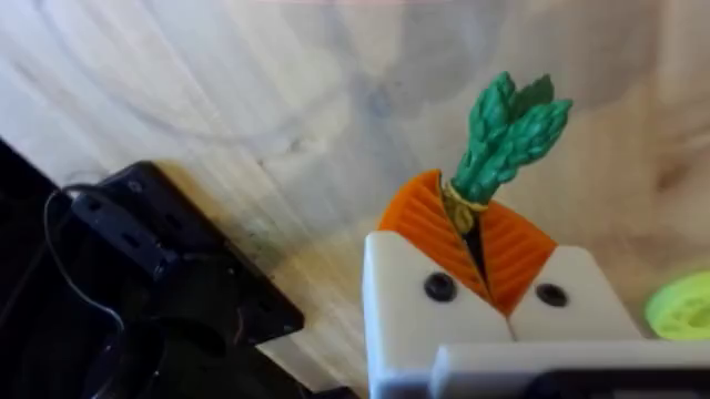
How much distance separates the camera from the point at 312,30?
8.2 in
What's the straight distance from the point at 350,137 over to the point at 135,36?
5.0 in
Straight-line distance, the point at 560,214 to the point at 650,93?
3.5 in
Estimate how far the point at 213,167 lies from the point at 312,30 in the physical scene.
4.2 in
